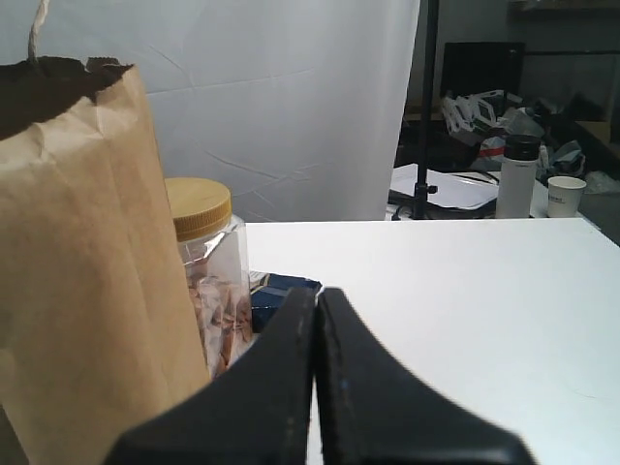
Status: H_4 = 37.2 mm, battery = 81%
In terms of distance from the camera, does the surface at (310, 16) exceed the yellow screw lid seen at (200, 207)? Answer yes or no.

Yes.

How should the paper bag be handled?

Gently, so it doesn't tear.

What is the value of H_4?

H_4 is 37.2 mm.

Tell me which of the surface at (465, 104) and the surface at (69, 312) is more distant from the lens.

surface at (465, 104)

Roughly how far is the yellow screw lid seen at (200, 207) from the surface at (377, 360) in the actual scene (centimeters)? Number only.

28.4

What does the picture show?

A dark gripper points over a white table with a brown paper bag, a clear jar and a small dark blue item on the left, and a cluttered area behind.

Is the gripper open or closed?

It looks closed.

